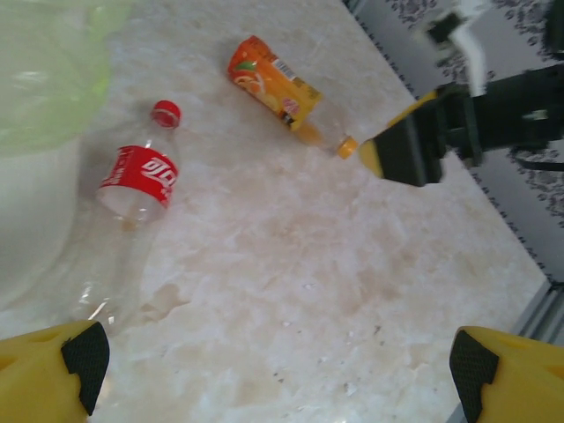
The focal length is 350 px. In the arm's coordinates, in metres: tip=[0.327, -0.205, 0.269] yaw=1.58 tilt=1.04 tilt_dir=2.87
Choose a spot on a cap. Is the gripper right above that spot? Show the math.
Cap: pixel (165, 114)
Spot straight below the gripper: (152, 389)
Error right in the picture: about -0.039 m (measured in the arm's xy plane; from this camera angle, the point appears right of the landing spot)
Error up in the picture: about 0.257 m
Picture right, in the arm's axes = (cos(yaw), sin(yaw)) = (cos(1.58), sin(1.58)) = (-0.009, 1.000)
Picture up, in the arm's axes = (-sin(yaw), cos(yaw)) = (-1.000, -0.009)
Move = error right * picture right + error up * picture up = -0.039 * (-0.009, 1.000) + 0.257 * (-1.000, -0.009) = (-0.257, -0.041) m
Goal = tip + move = (0.327, -0.205) + (-0.257, -0.041) = (0.070, -0.246) m
Length of the move = sqrt((-0.257)^2 + (-0.041)^2) = 0.260 m
Lined up (within 0.02 m)? 0.260 >= 0.02, so no
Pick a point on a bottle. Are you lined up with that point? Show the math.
Bottle: pixel (134, 194)
Spot straight below the gripper: (152, 389)
Error right in the picture: about -0.049 m
Error up in the picture: about 0.146 m
Picture right, in the arm's axes = (cos(yaw), sin(yaw)) = (cos(1.58), sin(1.58)) = (-0.009, 1.000)
Picture up, in the arm's axes = (-sin(yaw), cos(yaw)) = (-1.000, -0.009)
Move = error right * picture right + error up * picture up = -0.049 * (-0.009, 1.000) + 0.146 * (-1.000, -0.009) = (-0.146, -0.050) m
Goal = tip + move = (0.327, -0.205) + (-0.146, -0.050) = (0.181, -0.255) m
Length of the move = sqrt((-0.146)^2 + (-0.050)^2) = 0.154 m
Lined up (within 0.02 m)? 0.154 >= 0.02, so no
